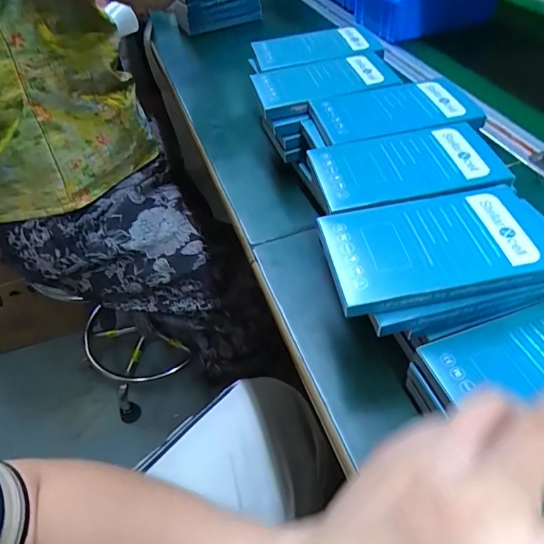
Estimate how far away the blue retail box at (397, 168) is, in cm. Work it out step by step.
Edges: (313, 187), (497, 155)
Physical size ≈ 14.0 cm
Apparent size = √((497 - 313)² + (187 - 155)²) = 187 px
Focal length ≈ 450 px
Depth = focal length × physical size / apparent size = 450 × 14.0 / 187 = 33.7 cm
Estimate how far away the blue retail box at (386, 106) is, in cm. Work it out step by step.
Edges: (312, 118), (474, 102)
Physical size ≈ 14.5 cm
Apparent size = √((474 - 312)² + (118 - 102)²) = 163 px
Depth = focal length × physical size / apparent size = 450 × 14.5 / 163 = 40.0 cm
